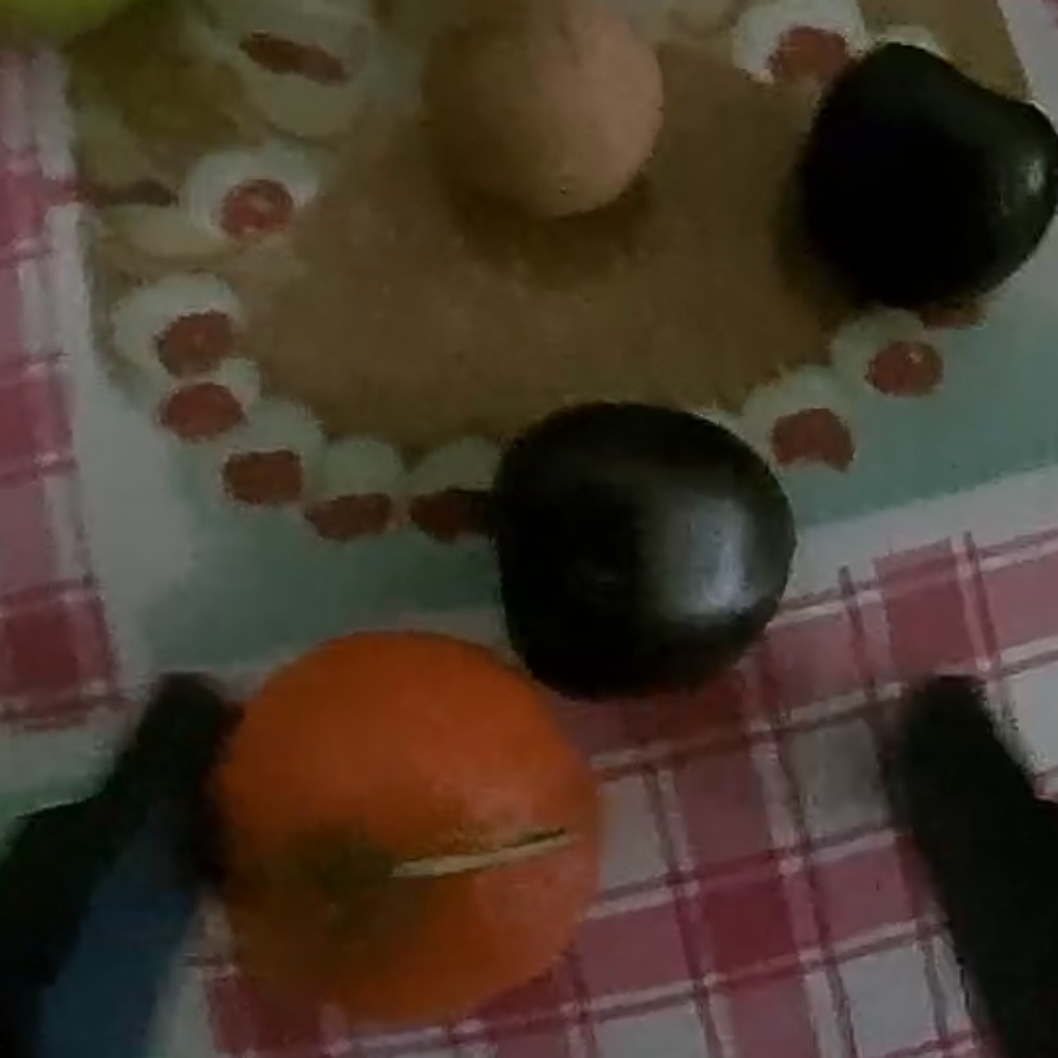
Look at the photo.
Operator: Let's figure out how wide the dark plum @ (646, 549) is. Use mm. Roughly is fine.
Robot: approx. 28 millimeters
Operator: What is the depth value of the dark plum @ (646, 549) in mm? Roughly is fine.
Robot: approx. 107 millimeters
